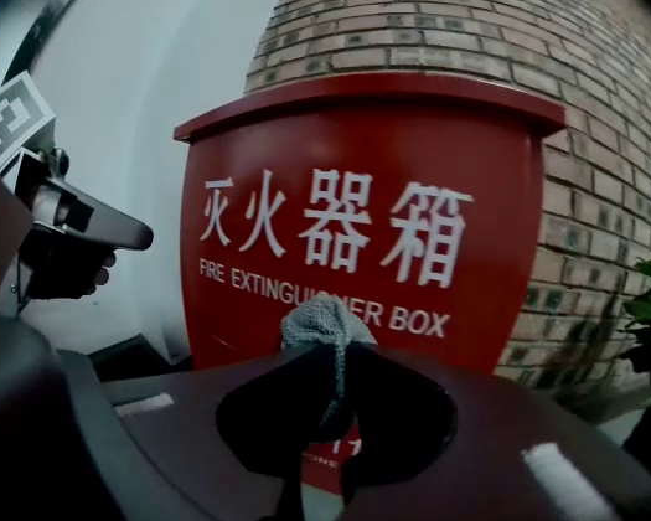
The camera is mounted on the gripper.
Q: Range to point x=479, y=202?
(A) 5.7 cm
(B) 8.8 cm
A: B
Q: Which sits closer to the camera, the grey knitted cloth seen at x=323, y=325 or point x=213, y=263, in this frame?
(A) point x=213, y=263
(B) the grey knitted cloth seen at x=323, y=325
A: B
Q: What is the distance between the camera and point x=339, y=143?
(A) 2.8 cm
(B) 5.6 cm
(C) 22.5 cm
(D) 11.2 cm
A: D
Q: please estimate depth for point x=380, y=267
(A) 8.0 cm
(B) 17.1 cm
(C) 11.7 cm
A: C
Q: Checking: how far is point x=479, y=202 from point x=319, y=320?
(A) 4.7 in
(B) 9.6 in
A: A
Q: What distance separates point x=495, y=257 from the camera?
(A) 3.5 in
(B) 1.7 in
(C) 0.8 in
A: A
